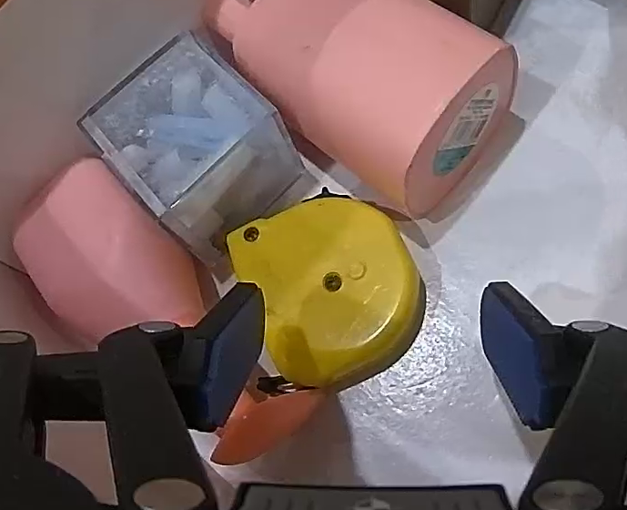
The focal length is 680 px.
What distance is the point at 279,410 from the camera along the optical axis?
18.4 centimetres

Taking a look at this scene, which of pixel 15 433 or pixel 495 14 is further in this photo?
pixel 495 14

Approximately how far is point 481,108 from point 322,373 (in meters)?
0.09

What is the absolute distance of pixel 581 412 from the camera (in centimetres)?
7.8

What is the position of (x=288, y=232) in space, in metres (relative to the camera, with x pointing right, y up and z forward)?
(-0.008, 0.007, 0.204)

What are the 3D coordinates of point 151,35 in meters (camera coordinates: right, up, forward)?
(-0.051, 0.066, 0.199)

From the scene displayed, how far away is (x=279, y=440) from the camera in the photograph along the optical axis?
0.19 meters

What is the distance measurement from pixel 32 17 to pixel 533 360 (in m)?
0.15

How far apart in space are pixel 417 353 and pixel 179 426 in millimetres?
136

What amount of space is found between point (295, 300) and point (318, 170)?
0.05 meters

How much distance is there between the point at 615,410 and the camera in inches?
3.05

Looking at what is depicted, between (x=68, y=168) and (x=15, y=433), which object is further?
(x=68, y=168)

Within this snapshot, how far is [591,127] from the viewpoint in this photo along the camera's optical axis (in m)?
0.21

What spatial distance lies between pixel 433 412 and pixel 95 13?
0.15 metres

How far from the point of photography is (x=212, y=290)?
8.29 inches

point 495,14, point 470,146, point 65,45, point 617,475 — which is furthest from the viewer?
point 495,14

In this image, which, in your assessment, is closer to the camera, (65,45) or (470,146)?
(65,45)

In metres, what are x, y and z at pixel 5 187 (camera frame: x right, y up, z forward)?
(-0.094, 0.017, 0.191)

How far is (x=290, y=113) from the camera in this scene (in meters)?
0.20

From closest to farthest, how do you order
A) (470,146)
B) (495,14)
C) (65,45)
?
(65,45) < (470,146) < (495,14)

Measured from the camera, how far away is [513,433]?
0.19 m

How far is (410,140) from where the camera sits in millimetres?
172

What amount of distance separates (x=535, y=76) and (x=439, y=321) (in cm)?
9.2
